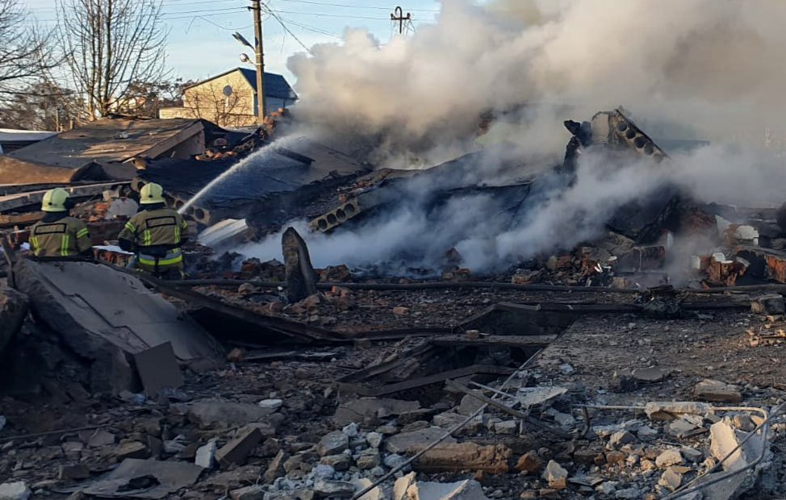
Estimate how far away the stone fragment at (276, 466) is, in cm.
394.1
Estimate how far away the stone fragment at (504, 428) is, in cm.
421.1
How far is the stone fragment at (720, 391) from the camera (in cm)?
471.5
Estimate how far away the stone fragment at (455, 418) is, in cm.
448.8
